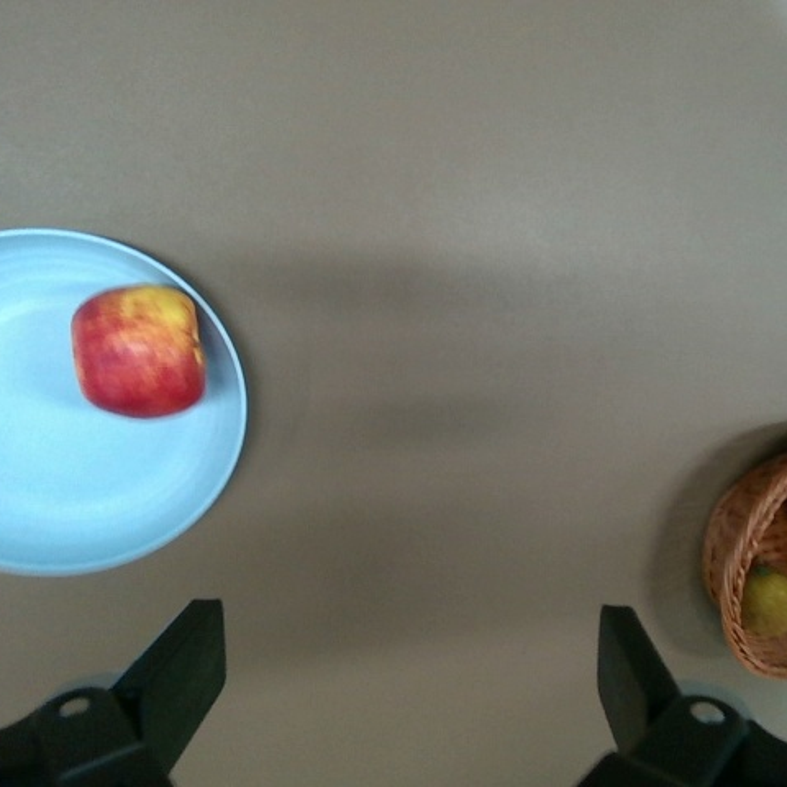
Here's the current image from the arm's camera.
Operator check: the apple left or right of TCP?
Left
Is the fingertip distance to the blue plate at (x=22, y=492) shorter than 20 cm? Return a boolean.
False
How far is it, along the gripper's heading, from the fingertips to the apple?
Around 16.7 cm
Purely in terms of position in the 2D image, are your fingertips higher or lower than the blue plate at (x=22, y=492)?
Lower
